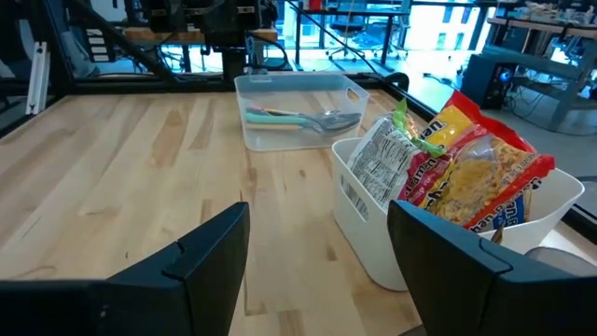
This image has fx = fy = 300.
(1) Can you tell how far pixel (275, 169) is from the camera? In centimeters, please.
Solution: It's about 42.2 centimeters away.
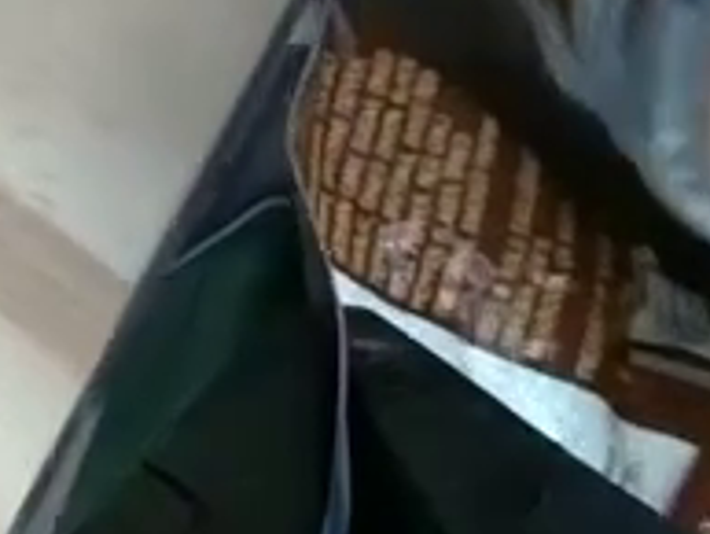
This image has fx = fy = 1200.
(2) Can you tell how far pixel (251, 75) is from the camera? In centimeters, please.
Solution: It's about 17.4 centimeters away.
